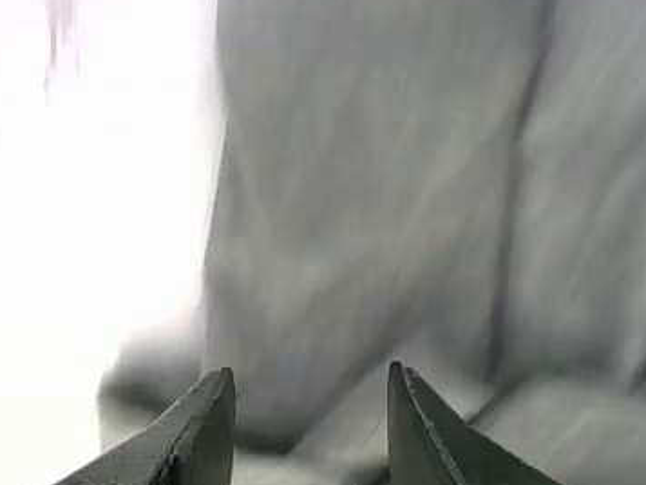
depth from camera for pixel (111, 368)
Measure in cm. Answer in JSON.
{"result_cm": 19.2}
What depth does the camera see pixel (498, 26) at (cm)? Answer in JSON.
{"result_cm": 17.4}
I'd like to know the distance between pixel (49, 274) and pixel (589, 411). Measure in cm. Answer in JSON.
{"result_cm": 15.2}
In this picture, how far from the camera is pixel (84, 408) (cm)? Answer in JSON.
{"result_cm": 19.4}
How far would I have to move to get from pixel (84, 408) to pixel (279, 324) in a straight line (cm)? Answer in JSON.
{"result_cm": 6.0}
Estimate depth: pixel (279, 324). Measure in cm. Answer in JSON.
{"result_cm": 19.1}
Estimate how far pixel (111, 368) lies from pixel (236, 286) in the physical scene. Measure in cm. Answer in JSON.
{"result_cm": 4.2}
